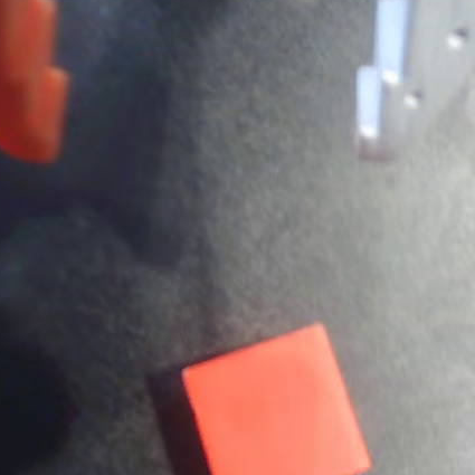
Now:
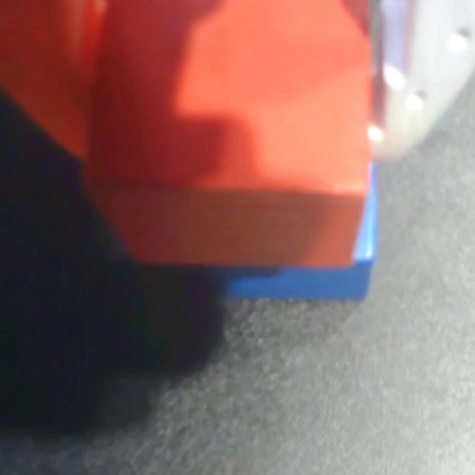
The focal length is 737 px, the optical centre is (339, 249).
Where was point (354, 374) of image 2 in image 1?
out of view
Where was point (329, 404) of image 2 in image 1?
out of view
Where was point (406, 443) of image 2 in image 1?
out of view
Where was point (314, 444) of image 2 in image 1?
out of view
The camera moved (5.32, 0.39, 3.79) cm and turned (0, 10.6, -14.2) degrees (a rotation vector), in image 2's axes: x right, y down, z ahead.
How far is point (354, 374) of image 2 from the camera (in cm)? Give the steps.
Match in image 1: out of view, so can't triangulate
Depth by eye ~ 14.1 cm
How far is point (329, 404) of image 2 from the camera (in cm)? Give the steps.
Match in image 1: out of view, so can't triangulate
Depth by eye ~ 13.9 cm
